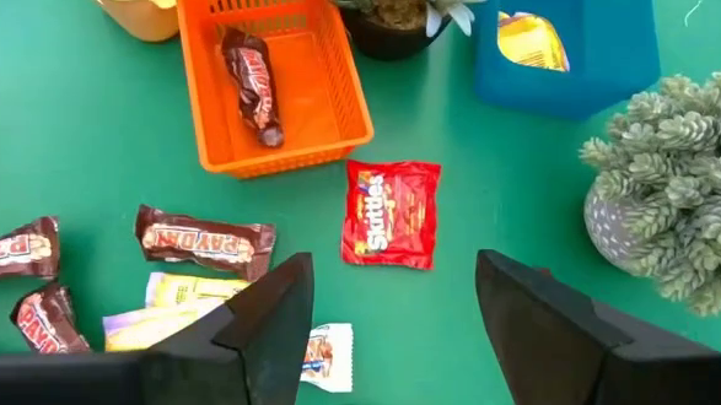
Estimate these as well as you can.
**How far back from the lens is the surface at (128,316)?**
Roughly 261 mm.

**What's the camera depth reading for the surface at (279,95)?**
Estimated at 328 mm.

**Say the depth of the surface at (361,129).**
Looks like 274 mm.

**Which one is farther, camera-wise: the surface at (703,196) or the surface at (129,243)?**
The surface at (129,243) is farther.

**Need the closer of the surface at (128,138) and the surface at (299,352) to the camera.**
The surface at (299,352) sits closer.

